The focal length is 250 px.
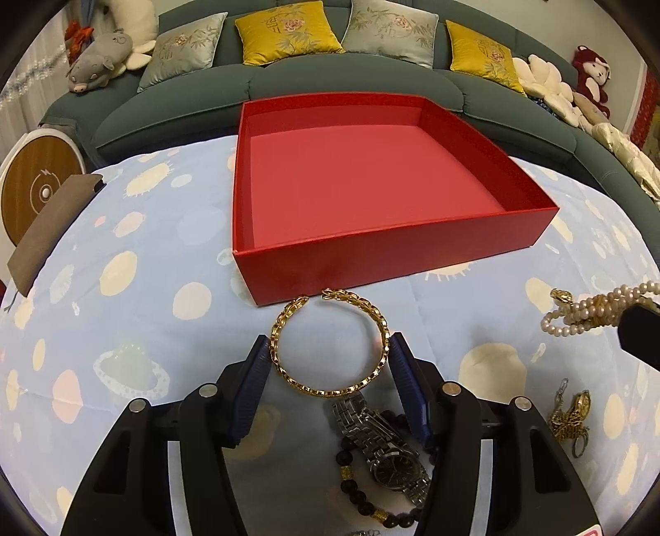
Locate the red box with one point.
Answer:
(396, 252)

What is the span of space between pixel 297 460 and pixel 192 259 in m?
0.148

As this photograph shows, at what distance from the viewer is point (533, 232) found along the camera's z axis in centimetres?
15.9

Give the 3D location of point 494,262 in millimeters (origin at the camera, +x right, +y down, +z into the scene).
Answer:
(127, -12, 170)

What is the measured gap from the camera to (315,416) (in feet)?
0.371

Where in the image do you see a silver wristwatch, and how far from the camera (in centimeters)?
(388, 458), 9.5 centimeters

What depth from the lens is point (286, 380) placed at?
0.386ft

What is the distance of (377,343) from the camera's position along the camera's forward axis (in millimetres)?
136

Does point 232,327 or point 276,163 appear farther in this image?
point 276,163

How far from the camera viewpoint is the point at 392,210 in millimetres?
196

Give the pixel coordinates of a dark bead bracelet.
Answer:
(357,494)

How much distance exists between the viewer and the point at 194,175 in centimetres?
22.7

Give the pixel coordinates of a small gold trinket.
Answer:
[571, 417]

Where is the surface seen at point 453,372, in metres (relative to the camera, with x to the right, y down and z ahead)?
(0.069, 0.053, 0.125)

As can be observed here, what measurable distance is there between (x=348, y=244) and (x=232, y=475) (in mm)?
130

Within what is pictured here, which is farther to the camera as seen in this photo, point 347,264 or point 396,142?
point 396,142

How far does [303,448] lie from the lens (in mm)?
103

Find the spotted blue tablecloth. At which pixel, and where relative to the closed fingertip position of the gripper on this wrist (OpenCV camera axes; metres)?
[124,313], offset (-0.149, -0.008, 0.008)

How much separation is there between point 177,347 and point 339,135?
272 millimetres

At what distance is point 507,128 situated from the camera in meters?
0.642

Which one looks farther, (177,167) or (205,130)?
(205,130)

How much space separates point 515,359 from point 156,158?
17.19 inches

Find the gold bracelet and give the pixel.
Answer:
(330, 342)
